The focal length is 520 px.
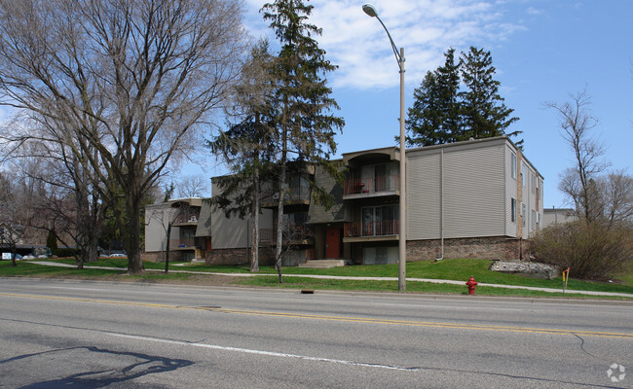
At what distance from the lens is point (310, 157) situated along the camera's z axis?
30.8m

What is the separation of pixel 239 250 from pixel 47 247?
30.2m

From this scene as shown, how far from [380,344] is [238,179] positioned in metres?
24.5

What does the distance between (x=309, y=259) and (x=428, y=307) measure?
24550 mm

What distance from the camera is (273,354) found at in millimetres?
7027

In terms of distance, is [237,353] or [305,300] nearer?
[237,353]

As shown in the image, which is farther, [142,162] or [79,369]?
[142,162]

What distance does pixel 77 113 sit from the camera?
2434 cm

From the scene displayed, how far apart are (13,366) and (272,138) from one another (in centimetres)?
2469

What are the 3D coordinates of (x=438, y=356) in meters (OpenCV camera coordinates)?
(1.62, 2.15, 6.82)

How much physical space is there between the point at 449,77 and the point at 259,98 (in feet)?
112

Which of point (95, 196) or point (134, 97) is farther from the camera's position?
point (95, 196)

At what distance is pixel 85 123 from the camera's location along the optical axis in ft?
83.6

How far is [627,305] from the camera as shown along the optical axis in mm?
14938

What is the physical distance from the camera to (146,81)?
24969 mm

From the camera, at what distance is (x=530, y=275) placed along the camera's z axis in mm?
25203

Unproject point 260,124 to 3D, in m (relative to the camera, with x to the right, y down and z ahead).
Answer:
(-3.32, -4.12, 30.50)

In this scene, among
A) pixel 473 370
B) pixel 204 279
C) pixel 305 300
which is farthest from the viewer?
pixel 204 279

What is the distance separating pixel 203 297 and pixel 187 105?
11.9 metres

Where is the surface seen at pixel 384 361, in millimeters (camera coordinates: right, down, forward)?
(863, 2129, 6566)

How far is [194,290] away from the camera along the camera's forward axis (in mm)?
19844

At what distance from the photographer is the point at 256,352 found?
7.17m

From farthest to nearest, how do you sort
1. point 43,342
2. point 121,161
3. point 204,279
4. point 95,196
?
point 95,196
point 121,161
point 204,279
point 43,342
